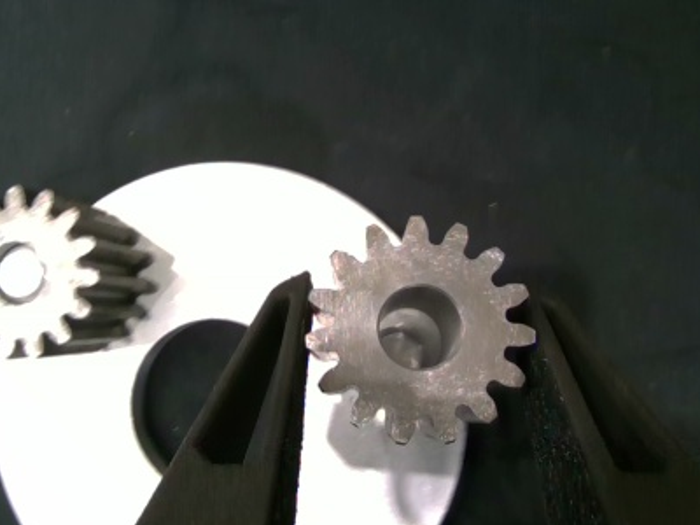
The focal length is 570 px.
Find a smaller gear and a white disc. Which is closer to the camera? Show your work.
Smaller gear: pixel (44, 282), depth ≈ 13.6 cm
White disc: pixel (247, 224), depth ≈ 16.1 cm
Comparison: 13.6 < 16.1
Closer to the camera: smaller gear
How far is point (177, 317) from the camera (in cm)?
16.4
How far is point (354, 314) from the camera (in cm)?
10.3
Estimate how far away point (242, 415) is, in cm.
8.8
